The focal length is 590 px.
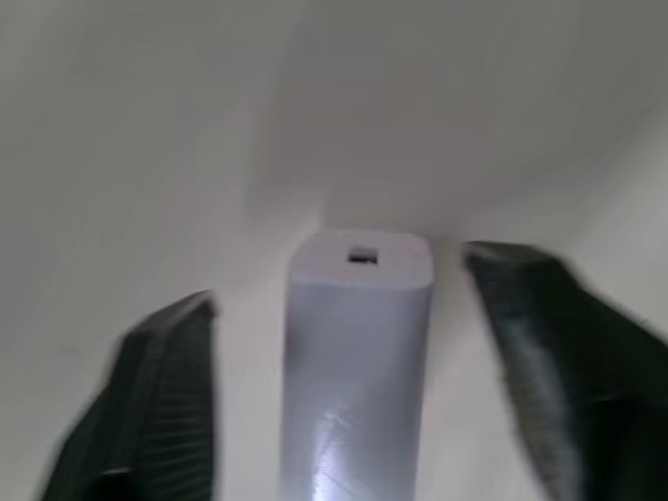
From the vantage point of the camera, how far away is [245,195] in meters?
0.119

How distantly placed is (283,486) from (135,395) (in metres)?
0.043

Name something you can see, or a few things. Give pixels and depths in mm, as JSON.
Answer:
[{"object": "white charger", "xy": [359, 383], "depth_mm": 96}]

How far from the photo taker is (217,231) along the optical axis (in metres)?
0.121

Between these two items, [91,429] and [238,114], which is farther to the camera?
[238,114]

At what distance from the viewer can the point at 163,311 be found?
97mm

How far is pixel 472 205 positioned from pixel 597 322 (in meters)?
0.046

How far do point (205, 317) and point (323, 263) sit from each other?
0.023 meters

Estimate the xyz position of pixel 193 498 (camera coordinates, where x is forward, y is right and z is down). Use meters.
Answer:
(0.077, -0.019, 0.033)

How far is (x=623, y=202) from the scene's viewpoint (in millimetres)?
113

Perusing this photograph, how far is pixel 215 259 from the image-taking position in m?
0.123

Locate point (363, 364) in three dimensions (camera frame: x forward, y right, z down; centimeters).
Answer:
(9.5, 0.5, 1.8)

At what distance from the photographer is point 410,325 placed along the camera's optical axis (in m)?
0.095

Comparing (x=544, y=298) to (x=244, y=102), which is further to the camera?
(x=244, y=102)

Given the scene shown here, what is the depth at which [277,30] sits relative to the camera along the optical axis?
110 mm

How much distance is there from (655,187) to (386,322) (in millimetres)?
58

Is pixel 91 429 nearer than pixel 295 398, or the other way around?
pixel 91 429

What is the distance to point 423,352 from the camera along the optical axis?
99 mm
